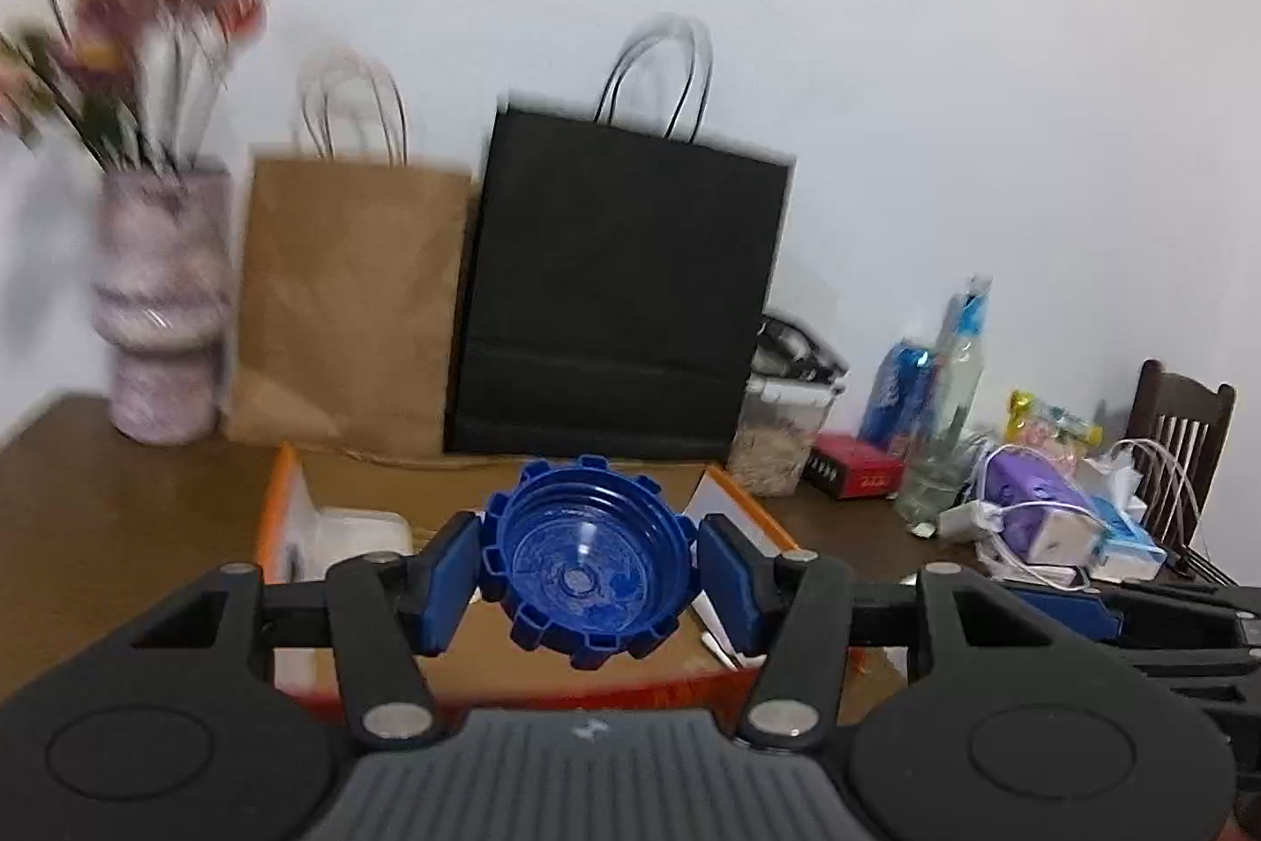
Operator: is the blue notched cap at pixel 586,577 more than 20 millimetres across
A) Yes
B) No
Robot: A)
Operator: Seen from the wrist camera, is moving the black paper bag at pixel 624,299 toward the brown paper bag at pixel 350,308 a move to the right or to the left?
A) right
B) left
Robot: B)
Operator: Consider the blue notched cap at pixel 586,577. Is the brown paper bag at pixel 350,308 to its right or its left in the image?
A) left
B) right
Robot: A)
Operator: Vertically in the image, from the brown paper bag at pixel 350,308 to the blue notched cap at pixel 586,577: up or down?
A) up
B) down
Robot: B)
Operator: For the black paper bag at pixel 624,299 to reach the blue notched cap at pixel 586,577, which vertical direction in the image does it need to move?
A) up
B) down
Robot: B)
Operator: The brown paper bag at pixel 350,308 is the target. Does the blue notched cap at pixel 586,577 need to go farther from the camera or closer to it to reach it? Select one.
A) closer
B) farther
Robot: B)
